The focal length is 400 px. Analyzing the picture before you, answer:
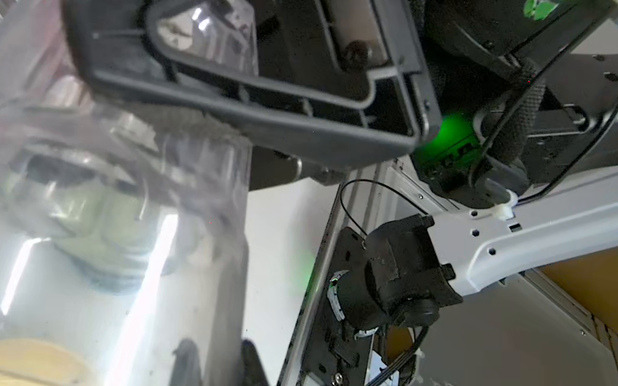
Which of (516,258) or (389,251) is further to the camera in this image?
(389,251)

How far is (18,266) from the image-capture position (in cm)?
6.8

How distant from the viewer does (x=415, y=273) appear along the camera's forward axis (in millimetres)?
421

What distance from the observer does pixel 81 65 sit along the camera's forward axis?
5.3 cm

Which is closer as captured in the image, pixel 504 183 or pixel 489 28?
pixel 489 28

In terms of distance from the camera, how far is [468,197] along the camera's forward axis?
23.3cm

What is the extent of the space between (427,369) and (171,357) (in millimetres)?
549

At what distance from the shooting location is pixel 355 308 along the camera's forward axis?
48.8cm

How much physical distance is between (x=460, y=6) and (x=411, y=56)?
81 mm

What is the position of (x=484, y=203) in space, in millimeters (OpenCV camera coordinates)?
(86, 3, 236)

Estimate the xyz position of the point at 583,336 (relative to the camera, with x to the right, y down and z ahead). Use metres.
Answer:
(0.439, 0.212, 0.841)

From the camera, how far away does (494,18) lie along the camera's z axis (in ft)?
0.549

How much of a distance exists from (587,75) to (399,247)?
8.60 inches

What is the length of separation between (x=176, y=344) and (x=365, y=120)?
0.059 m

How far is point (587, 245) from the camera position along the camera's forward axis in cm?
37.8

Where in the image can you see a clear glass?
(16, 213)

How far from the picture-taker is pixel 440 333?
62.0 centimetres

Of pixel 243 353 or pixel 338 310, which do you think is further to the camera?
pixel 338 310
